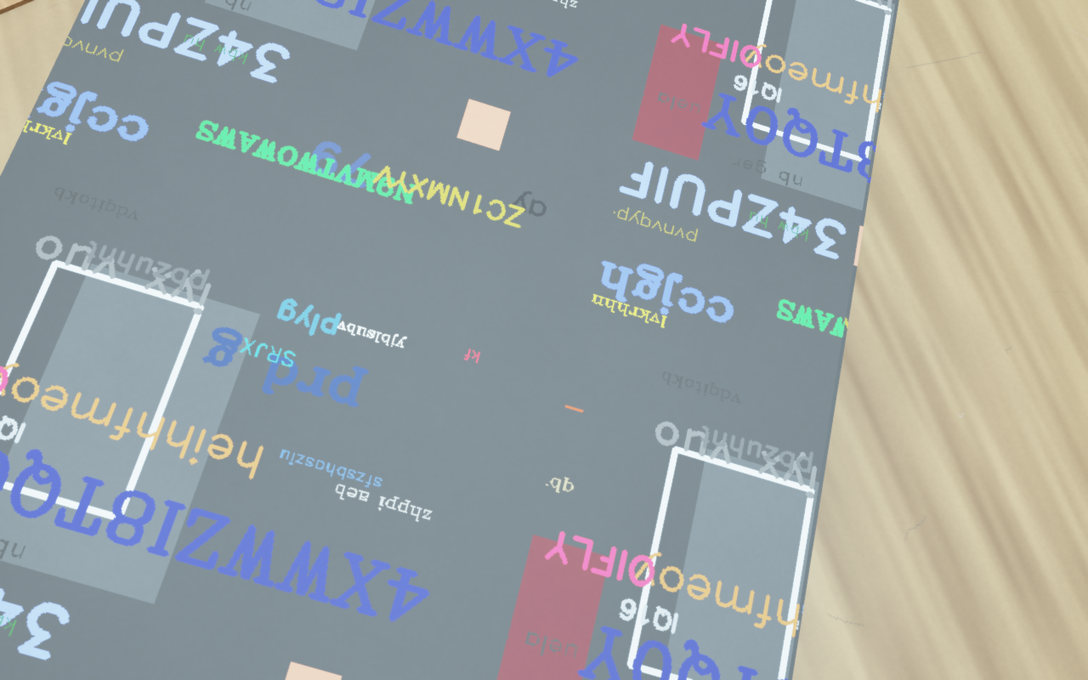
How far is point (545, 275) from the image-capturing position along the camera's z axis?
254 millimetres

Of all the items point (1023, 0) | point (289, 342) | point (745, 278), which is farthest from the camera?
point (1023, 0)

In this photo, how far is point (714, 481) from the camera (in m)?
0.245

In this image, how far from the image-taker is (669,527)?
0.240 m

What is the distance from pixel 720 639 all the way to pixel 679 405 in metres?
0.040

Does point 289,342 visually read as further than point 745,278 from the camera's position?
No

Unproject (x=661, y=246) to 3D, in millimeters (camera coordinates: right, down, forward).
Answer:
(21, -17, 261)

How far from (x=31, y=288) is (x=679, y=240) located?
0.362ft

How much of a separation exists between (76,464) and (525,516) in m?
0.070

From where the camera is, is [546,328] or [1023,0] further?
[1023,0]

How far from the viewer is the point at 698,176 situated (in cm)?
26.9

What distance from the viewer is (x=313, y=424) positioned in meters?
0.235

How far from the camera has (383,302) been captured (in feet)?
0.808

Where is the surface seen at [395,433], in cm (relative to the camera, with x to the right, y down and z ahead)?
(-2.4, 1.5, 23.7)

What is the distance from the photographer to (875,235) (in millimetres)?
302

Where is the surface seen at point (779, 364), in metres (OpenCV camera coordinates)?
(0.041, 0.004, 0.256)

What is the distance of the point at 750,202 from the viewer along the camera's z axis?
0.883ft

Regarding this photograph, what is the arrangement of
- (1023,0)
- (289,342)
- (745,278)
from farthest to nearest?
(1023,0)
(745,278)
(289,342)

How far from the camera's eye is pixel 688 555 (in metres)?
0.238

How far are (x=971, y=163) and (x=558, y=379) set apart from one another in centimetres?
12.0

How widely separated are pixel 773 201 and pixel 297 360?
0.093 meters

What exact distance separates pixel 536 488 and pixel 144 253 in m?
0.075

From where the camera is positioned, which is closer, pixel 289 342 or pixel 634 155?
pixel 289 342
